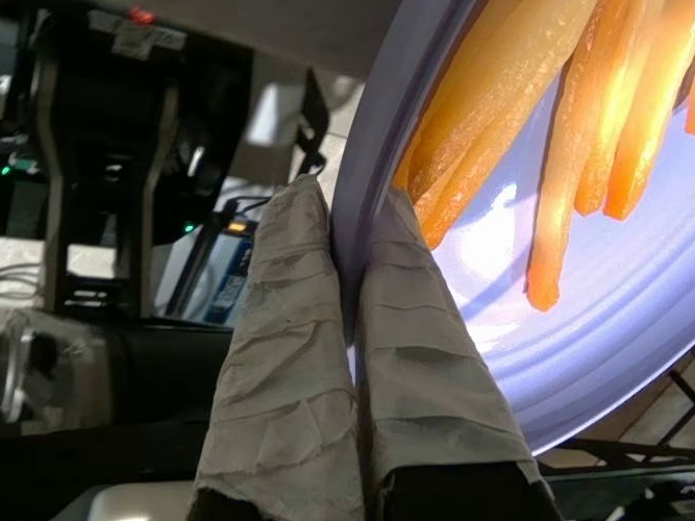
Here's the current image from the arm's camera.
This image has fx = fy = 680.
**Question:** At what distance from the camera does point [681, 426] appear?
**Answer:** ~2087 millimeters

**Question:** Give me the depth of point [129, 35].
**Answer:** ~724 millimeters

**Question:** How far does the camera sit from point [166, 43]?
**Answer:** ~745 millimeters

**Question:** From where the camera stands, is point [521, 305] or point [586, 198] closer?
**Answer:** Point [586, 198]

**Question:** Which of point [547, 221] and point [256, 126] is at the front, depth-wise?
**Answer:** Point [547, 221]

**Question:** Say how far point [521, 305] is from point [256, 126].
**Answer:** ~709 millimeters

